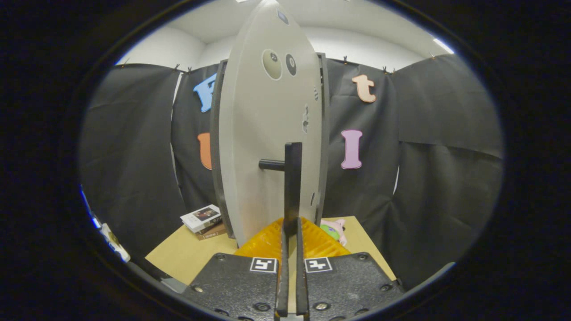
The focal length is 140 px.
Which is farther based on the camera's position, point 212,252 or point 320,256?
point 212,252

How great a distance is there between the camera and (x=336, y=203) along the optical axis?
1.607 feet

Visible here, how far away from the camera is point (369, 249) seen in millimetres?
249

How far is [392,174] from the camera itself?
1.454 ft

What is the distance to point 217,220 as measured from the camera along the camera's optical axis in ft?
1.066

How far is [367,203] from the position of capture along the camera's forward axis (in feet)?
1.573

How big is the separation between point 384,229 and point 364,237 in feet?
0.938

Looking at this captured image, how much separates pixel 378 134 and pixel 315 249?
0.492 meters

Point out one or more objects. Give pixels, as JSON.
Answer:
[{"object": "black bar handle", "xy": [293, 178]}, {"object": "table", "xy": [187, 253]}, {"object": "shoe cabinet", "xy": [324, 133]}]

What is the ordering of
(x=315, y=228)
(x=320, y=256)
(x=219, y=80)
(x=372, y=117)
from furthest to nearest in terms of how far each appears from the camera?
(x=372, y=117) → (x=219, y=80) → (x=315, y=228) → (x=320, y=256)

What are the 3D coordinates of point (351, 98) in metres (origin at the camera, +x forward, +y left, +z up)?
(0.413, -0.213, 0.252)

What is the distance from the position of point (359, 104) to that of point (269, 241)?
1.664ft

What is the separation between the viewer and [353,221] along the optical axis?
0.396m

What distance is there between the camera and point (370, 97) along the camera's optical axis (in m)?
0.399

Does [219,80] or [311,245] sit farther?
[219,80]

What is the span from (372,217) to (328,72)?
0.667m

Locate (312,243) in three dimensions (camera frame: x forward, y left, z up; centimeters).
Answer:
(8.8, -1.7, -6.7)

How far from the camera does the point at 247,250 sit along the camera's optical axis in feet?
0.253
